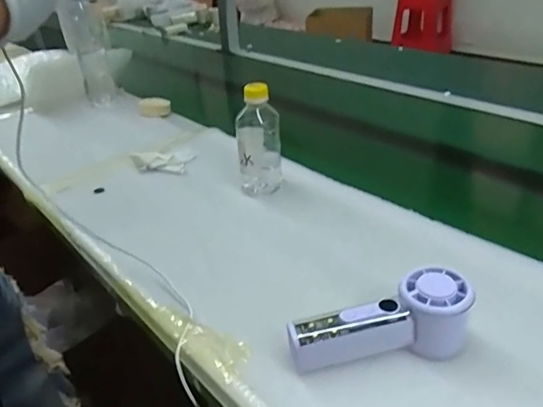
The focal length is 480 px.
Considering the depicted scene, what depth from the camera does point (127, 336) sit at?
89.3cm

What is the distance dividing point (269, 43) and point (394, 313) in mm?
1273

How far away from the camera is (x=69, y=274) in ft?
3.988

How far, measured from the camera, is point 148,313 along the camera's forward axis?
47.1cm

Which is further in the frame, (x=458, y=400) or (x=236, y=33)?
(x=236, y=33)

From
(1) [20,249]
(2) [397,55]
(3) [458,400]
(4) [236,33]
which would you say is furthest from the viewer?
(2) [397,55]

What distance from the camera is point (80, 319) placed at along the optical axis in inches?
39.88

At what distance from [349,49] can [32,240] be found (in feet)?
3.568

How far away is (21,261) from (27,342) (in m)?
0.598

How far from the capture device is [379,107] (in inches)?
45.98

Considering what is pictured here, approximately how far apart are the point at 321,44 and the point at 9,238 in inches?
42.11

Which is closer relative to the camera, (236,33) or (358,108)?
(358,108)

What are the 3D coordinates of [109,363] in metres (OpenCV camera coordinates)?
(-0.305, 0.301, 0.893)

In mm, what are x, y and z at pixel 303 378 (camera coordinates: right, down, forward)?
(26, 140, 379)

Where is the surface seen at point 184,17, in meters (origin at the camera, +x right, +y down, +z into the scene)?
(-0.326, -0.698, 1.779)

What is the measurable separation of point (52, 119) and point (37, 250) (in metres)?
0.343

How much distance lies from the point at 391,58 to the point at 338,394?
54.13 inches

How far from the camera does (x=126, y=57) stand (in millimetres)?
1045

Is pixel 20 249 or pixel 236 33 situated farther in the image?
pixel 236 33

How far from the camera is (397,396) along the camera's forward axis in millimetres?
386

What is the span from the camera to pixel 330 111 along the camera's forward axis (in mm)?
1162

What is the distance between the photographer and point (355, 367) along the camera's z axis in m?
0.391

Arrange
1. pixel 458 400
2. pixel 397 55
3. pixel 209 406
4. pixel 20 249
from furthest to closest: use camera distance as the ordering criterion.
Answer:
1. pixel 397 55
2. pixel 20 249
3. pixel 209 406
4. pixel 458 400
